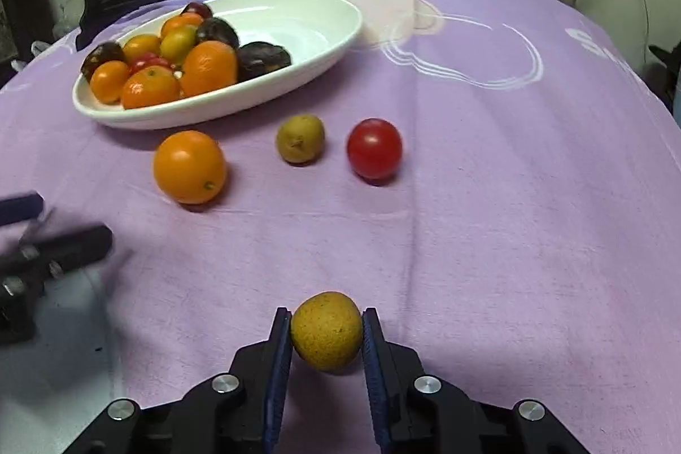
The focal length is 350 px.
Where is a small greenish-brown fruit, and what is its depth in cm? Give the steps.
Position in the image: (300, 138)
Opposite edges: (300, 114), (300, 165)
Apparent size = 165 - 114 = 51 px
Physical size ~ 2.7 cm
Depth = focal length * physical size / apparent size = 350 * 2.7 / 51 = 18.5 cm
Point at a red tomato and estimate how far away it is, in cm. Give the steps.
Position in the image: (375, 149)
Opposite edges: (371, 183), (377, 118)
Apparent size = sqrt((377 - 371)**2 + (183 - 118)**2) = 65 px
Physical size ~ 3.3 cm
Depth = focal length * physical size / apparent size = 350 * 3.3 / 65 = 17.8 cm
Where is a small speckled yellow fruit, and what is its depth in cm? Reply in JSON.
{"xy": [327, 330], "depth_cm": 10.6}
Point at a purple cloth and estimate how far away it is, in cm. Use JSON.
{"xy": [523, 213], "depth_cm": 15.3}
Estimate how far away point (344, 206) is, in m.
0.169
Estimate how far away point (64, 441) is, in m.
0.100
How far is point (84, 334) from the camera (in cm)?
13.2
